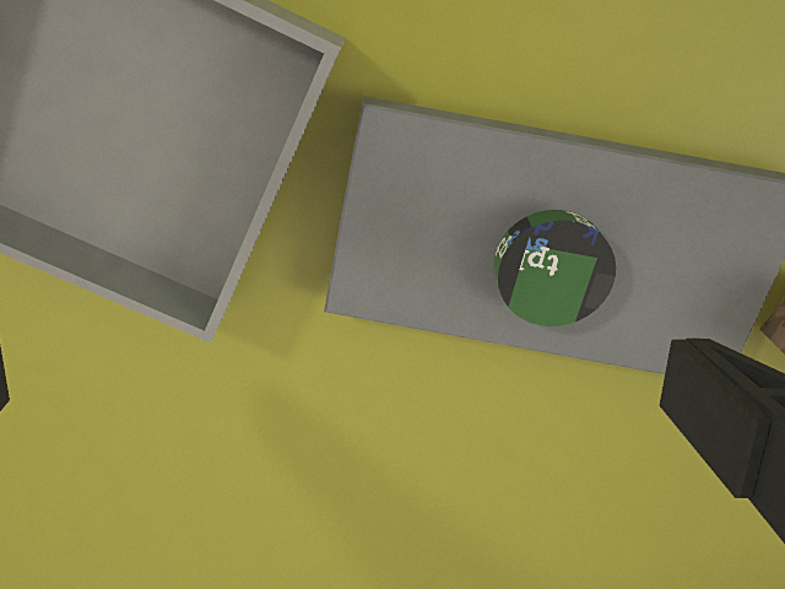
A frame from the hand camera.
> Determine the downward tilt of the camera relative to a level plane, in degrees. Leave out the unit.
66
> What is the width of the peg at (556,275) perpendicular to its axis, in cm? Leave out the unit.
2
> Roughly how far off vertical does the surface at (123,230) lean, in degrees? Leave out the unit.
90
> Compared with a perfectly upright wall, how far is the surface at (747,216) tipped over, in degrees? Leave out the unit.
90
